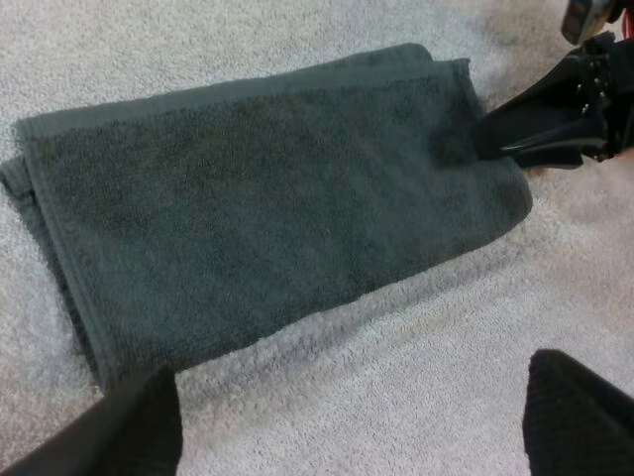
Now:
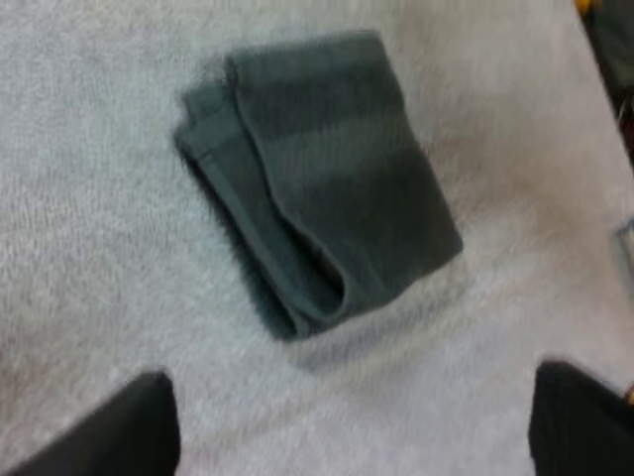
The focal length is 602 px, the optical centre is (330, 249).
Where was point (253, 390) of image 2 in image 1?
[318, 344]
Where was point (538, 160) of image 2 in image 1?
hidden
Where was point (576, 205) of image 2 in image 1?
out of view
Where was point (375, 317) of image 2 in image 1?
[433, 280]
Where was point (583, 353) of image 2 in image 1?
out of view
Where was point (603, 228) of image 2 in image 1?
out of view
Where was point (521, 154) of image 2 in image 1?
hidden
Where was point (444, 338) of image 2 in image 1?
[506, 299]
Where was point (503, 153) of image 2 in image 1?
hidden
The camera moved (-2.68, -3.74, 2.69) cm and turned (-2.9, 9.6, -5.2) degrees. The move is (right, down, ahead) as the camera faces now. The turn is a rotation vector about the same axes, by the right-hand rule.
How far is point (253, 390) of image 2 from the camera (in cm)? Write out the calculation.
Same point in image 1: (318, 344)
Lens distortion: small
Without the rotation = (318, 344) rotated by (2.9, -9.6, 5.2) degrees = (209, 308)
Parallax in y = 308 - 390 = -82 px
Pixels from centre = 308 - 249 = 59 px
Depth = (focal length * move down - pixels from centre * move ahead) / parallax = (602 * (-3.74) - 59 * 2.69) / (-82) = (-2251.48 - 158.71) / (-82) = -2410.19 / (-82) = 29.4 cm
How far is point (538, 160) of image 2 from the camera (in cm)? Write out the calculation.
Same point in image 1: hidden, so can't triangulate
Depth by eye ~ 48.4 cm
